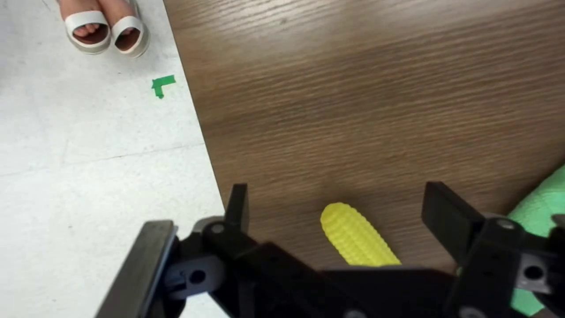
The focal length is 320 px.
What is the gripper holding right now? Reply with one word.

Nothing

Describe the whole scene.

A black two-fingered gripper is above a dark brown wood-grain surface, with a yellow object that looks like an ear of corn near its fingers and something green at the right edge. On the left is a pale floor with a small piece of green tape on it. A person's feet in white sandals are at the top left.

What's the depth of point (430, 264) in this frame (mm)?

The camera is 257 mm from point (430, 264).

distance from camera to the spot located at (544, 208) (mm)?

231 mm.

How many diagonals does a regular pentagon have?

A regular pentagon has five diagonals.

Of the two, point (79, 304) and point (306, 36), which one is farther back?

That's point (79, 304).

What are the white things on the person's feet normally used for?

They are sandals, worn to protect the feet when walking.

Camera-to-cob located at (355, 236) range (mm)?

Close to 235 mm.

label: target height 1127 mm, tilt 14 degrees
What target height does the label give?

1127 mm

